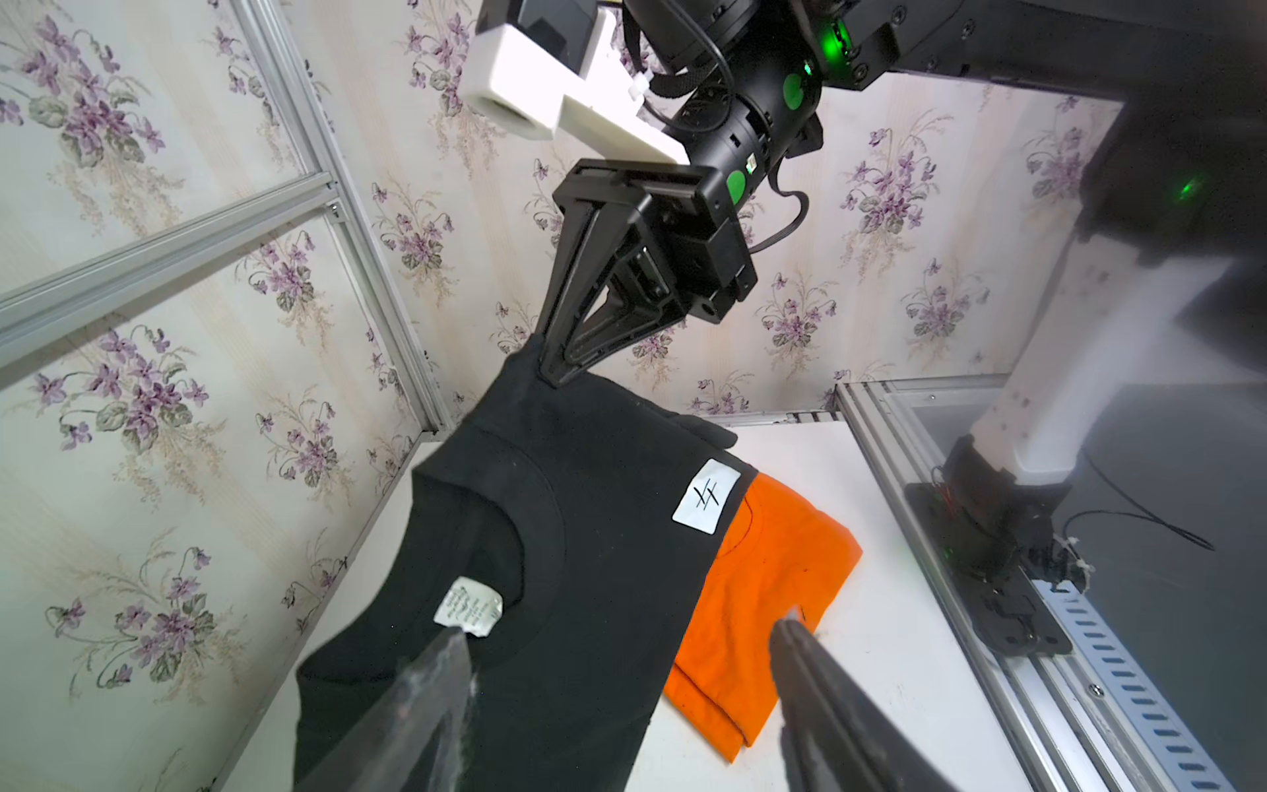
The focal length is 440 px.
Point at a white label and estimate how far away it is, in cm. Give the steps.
Pixel: (706, 493)
Edge pixels: (692, 526), (721, 463)
Size in the image = √((721 − 692)² + (526 − 463)²) = 69 px
Physical size ≈ 3.4 cm
Depth = focal length × physical size ÷ size in the image = 440 × 3.4 ÷ 69 = 21.7 cm
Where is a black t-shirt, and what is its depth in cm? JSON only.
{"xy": [552, 488], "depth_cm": 18.8}
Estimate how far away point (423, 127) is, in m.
0.592
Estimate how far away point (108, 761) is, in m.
0.355
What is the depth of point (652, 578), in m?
0.204
